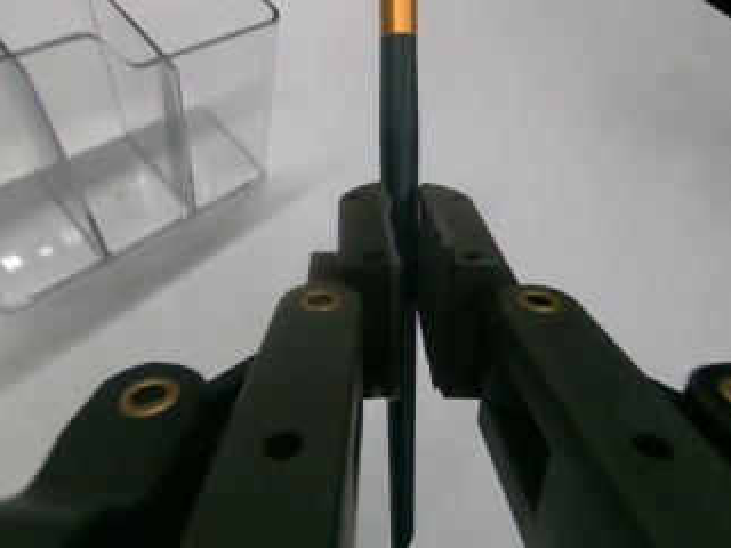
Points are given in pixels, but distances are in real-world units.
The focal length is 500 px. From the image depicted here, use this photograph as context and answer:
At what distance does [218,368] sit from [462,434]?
0.101 meters

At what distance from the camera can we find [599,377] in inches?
2.40

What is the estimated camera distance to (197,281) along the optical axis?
8.32 inches

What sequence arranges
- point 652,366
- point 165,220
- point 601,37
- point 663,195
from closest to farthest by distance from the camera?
point 165,220, point 652,366, point 663,195, point 601,37

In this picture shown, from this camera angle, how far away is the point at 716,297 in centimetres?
26.9

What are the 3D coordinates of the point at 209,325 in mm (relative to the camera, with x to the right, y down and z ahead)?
(-64, 21, 203)

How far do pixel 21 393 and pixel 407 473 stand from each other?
142 millimetres

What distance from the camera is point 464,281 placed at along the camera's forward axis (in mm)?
82

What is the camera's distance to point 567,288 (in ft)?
0.818

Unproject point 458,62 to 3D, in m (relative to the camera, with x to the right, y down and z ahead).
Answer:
(0.061, -0.139, 0.324)

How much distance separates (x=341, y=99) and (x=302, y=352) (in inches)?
9.67

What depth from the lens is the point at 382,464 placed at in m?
0.189

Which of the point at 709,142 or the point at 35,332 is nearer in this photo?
the point at 35,332

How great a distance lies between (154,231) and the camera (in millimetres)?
217

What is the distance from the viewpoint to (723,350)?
0.252 m

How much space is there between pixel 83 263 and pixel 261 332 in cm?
7.8

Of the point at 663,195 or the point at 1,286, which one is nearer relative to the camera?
the point at 1,286
